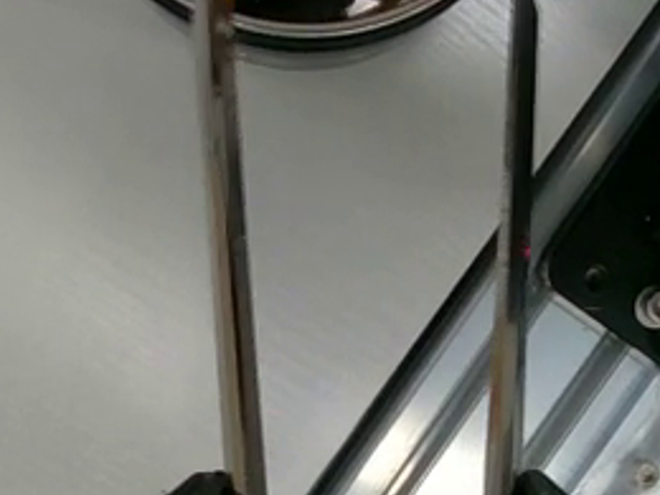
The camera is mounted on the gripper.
At what distance from the camera does point (425, 455) appear? No need to be exact.
30 cm
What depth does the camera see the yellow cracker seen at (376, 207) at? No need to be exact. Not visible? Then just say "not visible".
not visible
I want to know how far the aluminium rail seen at (552, 448) is from the camera. No need to be exact. Not visible? Then just say "not visible".
30 cm
depth from camera for point (295, 338)
No need to be exact.
30 cm
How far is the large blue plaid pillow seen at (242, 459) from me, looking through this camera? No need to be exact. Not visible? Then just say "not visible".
not visible
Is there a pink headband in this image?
nope
